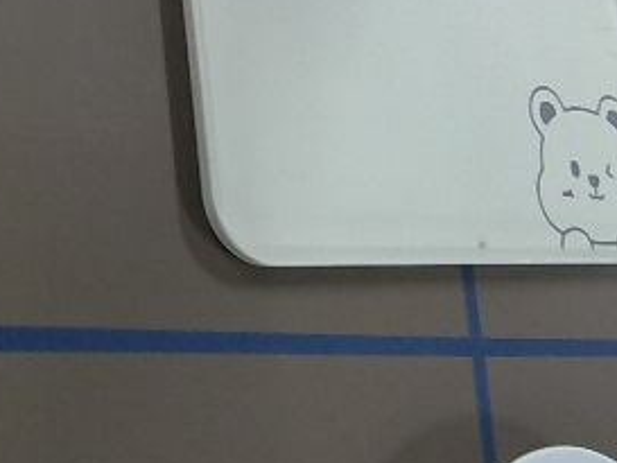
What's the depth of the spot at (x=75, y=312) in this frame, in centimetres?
40.6 cm
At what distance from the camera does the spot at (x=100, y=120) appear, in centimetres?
42.5 cm
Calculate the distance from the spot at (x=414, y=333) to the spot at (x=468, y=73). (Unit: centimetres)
15.1 cm
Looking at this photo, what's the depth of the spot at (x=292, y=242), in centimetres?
47.3 cm
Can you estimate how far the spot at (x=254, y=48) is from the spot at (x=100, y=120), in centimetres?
9.3 cm
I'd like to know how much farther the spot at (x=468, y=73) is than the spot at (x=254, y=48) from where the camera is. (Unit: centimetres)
10.7 cm
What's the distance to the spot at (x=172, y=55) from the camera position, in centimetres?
45.4 cm
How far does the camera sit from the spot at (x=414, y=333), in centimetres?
53.8 cm
